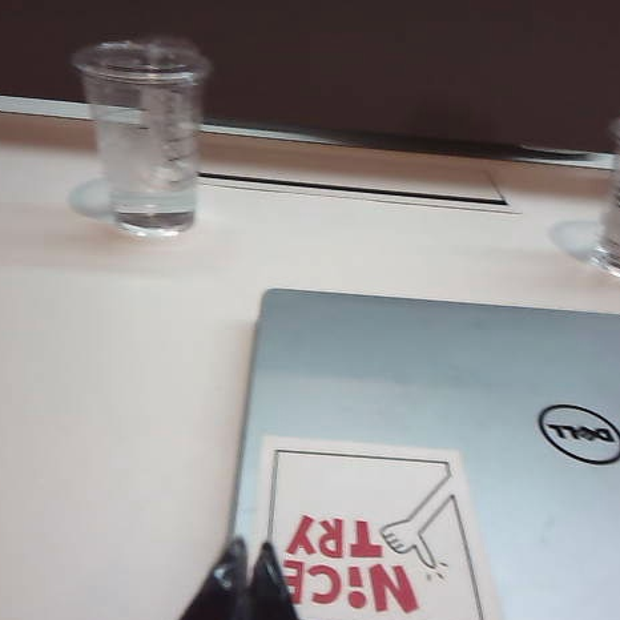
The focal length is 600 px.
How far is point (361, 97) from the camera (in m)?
0.662
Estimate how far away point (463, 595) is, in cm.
21.8
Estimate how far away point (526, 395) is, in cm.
31.5
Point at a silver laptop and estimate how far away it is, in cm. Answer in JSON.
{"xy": [584, 418], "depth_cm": 30.4}
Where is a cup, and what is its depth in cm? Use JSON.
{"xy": [144, 83], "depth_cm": 40.1}
